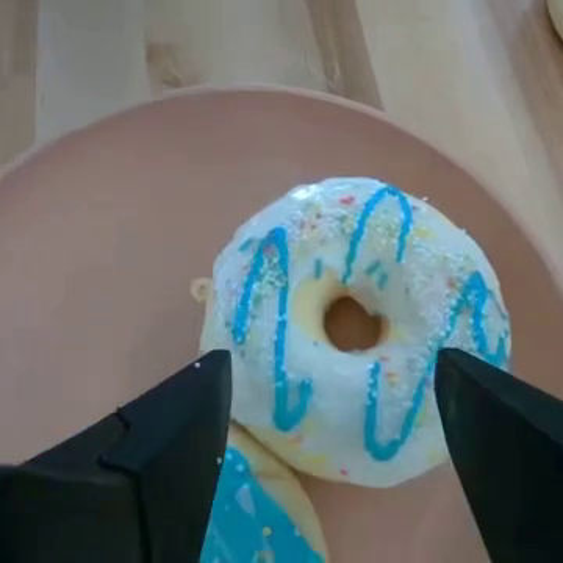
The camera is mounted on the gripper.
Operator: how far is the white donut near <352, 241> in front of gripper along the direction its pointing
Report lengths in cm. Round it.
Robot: 3 centimeters.
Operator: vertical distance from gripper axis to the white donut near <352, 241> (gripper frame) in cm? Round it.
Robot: 2 centimeters up.
